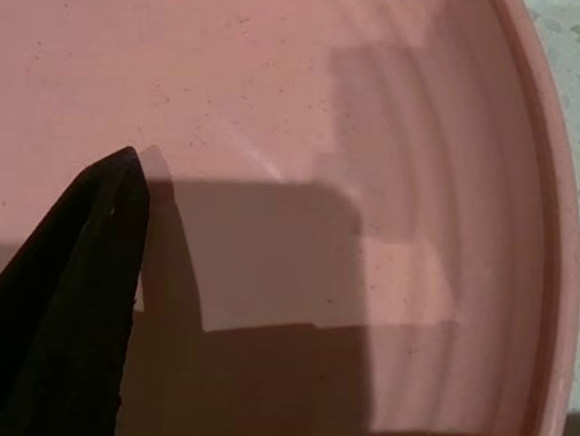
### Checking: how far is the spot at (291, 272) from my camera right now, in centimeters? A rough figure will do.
13

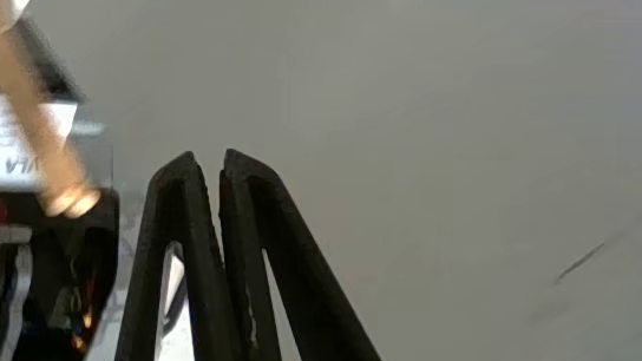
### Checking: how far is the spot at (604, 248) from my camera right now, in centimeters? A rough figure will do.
17

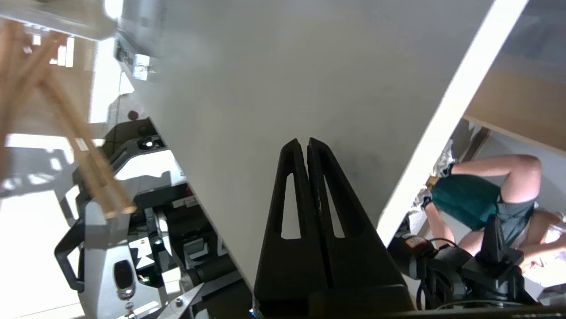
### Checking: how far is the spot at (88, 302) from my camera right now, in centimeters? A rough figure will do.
69

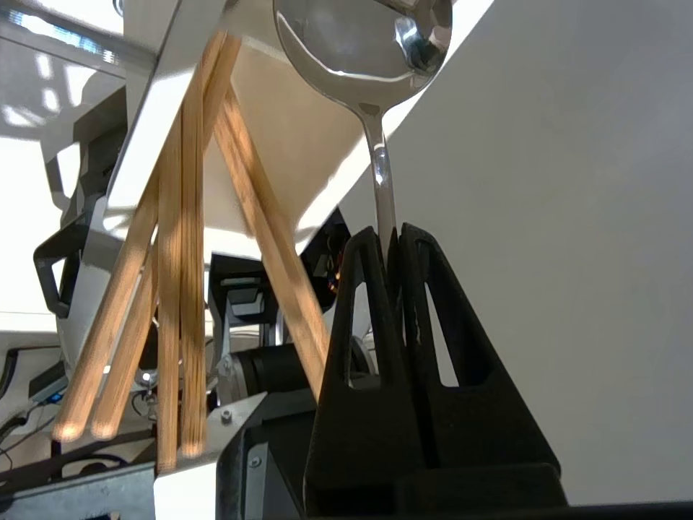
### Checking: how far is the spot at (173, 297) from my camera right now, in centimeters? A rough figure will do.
15

